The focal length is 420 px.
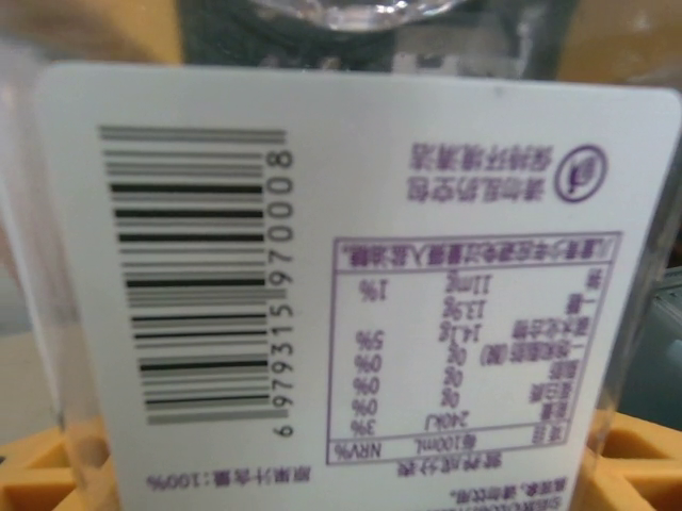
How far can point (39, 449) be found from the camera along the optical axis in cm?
6.6

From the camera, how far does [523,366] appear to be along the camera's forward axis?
45 mm

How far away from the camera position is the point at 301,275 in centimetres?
4.0

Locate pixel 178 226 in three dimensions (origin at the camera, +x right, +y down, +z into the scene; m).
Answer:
(-0.014, -0.002, 0.038)

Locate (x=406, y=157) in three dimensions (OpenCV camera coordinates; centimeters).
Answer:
(0.6, -0.9, 3.8)

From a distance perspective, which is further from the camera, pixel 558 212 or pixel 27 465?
pixel 27 465

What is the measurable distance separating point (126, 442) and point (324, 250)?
0.030 metres

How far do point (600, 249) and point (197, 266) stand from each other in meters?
0.040

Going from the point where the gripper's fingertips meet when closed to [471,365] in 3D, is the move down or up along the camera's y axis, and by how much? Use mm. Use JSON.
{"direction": "up", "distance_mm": 22}

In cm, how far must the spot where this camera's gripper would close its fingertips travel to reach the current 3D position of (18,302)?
79.0

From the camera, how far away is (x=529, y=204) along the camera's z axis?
0.040 meters

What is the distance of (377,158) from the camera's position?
0.037 meters

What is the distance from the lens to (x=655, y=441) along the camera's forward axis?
6.4 cm

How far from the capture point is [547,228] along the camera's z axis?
1.59 inches

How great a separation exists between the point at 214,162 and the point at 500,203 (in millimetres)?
27

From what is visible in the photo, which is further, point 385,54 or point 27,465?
point 27,465

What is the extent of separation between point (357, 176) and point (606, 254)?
27 millimetres

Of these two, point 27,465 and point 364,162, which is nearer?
point 364,162

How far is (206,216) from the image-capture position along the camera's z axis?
3.8 cm

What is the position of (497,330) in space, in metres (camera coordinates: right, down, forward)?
(0.017, 0.008, 0.043)

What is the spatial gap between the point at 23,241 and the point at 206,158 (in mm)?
21

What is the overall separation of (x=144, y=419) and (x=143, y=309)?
1.3 cm

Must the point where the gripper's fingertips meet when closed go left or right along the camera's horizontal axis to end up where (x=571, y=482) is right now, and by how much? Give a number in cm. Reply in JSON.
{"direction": "right", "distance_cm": 3.0}

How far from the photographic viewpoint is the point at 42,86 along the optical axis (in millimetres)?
34

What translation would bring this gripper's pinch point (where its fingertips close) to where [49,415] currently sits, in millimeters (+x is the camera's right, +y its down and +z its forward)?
(-365, 172, 426)
